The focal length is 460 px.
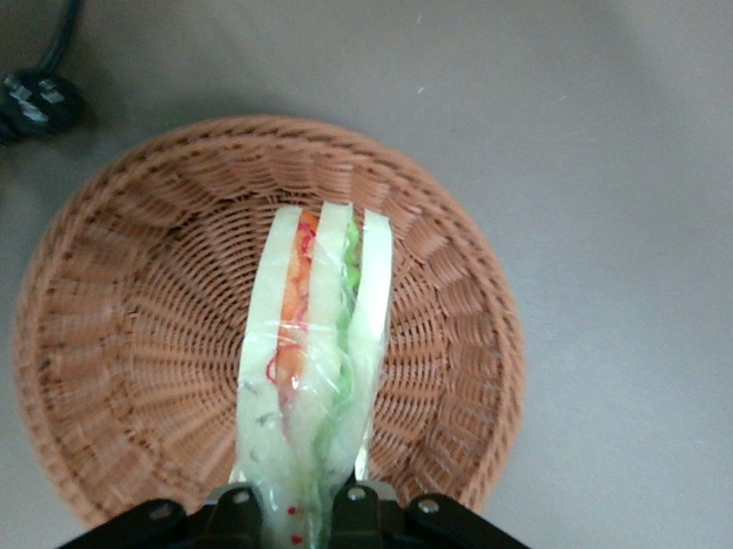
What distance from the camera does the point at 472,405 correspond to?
0.908ft

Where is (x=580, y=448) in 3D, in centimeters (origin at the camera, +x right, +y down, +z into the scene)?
(15.2, 12.4, 31.8)

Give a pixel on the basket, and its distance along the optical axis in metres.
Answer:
(111, 346), 0.294 metres

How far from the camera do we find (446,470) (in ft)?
0.92

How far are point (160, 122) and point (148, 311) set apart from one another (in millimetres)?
121

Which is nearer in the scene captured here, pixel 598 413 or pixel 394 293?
pixel 394 293

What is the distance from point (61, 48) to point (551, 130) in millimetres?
310

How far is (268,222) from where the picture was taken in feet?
0.94

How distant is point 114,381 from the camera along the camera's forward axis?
0.30 m

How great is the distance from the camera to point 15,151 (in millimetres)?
295

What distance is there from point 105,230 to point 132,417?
0.13m

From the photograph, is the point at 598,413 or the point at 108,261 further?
the point at 598,413

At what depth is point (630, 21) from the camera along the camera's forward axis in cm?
28.1

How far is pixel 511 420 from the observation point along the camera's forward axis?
260 mm

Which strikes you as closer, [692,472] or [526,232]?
[526,232]

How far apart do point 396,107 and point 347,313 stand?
194mm

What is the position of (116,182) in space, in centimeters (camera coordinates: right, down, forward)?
(-13.4, -4.9, 24.5)

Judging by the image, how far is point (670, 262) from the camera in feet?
0.99
